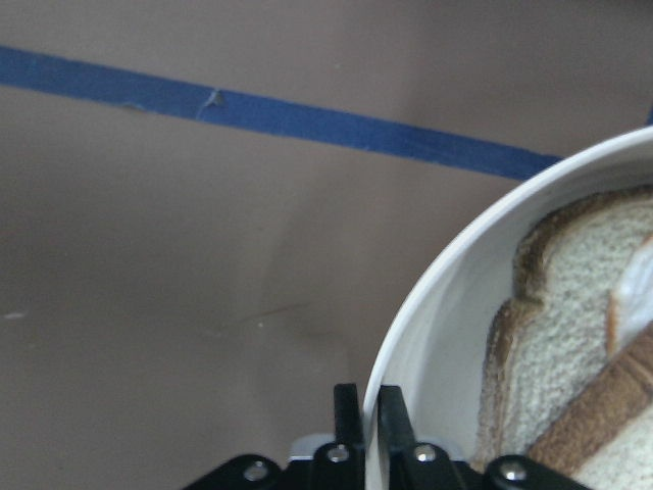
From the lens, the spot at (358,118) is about 15cm away.
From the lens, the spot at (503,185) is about 17cm away.
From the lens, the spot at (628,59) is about 16cm away.
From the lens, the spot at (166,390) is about 17cm away.
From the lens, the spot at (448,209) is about 16cm away.
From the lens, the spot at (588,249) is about 16cm away.
